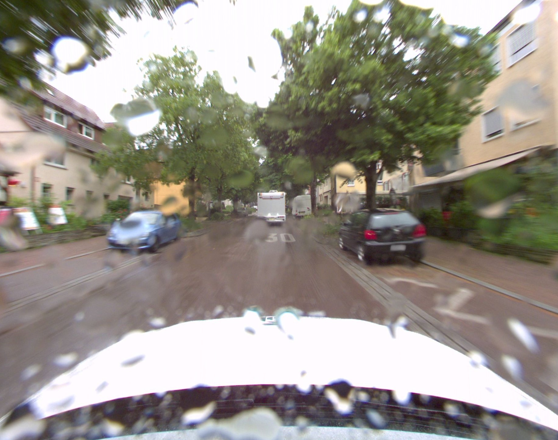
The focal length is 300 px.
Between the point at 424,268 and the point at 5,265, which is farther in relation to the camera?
the point at 5,265

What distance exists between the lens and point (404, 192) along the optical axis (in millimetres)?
22442

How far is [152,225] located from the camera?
35.4 feet

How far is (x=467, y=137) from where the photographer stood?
53.1ft

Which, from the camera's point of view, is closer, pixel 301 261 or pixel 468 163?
pixel 301 261

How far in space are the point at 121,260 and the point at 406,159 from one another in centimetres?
1140

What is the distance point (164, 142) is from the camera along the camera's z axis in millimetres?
17869

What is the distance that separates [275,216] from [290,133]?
44.2 feet

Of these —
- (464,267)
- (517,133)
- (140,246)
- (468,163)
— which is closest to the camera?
(464,267)

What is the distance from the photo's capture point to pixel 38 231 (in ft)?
36.5

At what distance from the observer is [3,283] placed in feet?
19.8

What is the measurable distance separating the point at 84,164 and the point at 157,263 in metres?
15.8

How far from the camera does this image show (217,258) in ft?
29.2

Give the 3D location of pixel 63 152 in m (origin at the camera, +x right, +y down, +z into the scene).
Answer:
(-13.35, -4.13, 17.72)

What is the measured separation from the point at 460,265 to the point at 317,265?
130 inches

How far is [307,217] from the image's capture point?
23.3 meters

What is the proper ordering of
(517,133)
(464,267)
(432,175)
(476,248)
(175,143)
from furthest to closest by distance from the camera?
(432,175), (175,143), (517,133), (476,248), (464,267)

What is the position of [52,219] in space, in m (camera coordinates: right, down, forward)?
(-9.35, -0.04, 11.95)

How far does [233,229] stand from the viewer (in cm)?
2020

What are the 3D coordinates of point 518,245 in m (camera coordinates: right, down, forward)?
(6.10, 0.62, 7.83)

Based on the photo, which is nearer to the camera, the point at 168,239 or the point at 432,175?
the point at 168,239

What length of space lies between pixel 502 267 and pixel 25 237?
14261 millimetres

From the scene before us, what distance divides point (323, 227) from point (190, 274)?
9.52 m
